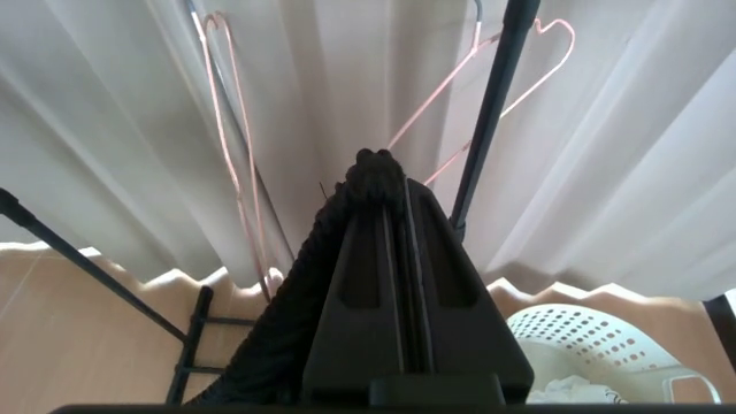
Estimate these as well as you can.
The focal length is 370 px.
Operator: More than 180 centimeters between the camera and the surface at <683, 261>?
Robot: no
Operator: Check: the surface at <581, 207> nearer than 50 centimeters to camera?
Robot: no
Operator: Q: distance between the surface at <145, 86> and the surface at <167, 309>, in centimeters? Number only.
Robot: 97.4
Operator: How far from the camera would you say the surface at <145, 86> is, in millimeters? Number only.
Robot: 669
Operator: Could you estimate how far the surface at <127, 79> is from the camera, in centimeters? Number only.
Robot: 65.4
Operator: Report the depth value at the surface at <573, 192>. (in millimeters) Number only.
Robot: 869
